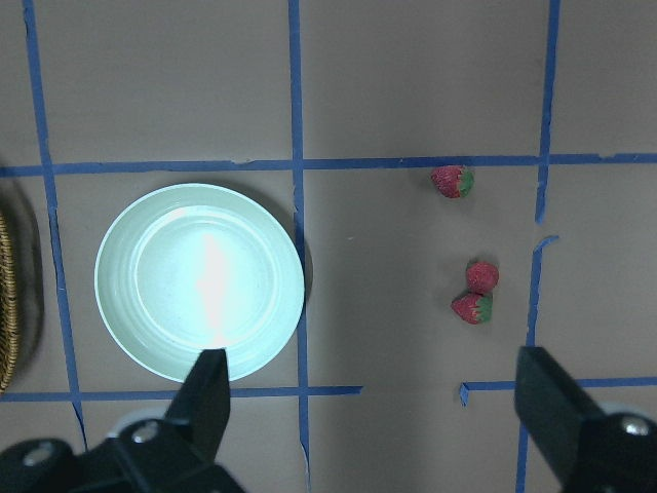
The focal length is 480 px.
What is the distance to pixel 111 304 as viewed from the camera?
0.465m

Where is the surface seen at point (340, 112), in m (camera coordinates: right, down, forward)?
(0.003, -0.124, 0.451)

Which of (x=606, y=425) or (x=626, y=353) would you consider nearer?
(x=606, y=425)

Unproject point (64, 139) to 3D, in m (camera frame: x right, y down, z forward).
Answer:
(-0.256, -0.099, 0.450)

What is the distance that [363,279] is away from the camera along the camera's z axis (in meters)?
0.484

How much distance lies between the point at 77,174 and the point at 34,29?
132 mm

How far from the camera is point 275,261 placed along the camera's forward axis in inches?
18.38

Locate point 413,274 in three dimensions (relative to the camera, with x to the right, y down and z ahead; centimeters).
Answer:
(7.7, 3.0, 48.4)

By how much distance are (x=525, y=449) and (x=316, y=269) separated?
0.305 meters

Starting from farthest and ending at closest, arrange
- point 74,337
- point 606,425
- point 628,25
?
point 74,337, point 628,25, point 606,425

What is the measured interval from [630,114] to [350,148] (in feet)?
0.884

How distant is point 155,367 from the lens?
0.479 metres

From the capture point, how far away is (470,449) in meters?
0.525

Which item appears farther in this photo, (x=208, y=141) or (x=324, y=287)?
(x=324, y=287)

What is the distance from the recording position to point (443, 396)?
0.512 m

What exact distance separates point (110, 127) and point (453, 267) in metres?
0.356

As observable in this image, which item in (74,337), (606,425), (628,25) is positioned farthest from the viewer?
(74,337)

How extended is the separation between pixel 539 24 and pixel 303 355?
39.1 cm

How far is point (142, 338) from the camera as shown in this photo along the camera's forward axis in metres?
0.478

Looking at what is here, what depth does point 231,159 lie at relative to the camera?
1.500 feet

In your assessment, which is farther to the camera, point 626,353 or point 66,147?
point 626,353

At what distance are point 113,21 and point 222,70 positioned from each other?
10.5 centimetres

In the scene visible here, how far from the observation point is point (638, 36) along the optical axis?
442 millimetres
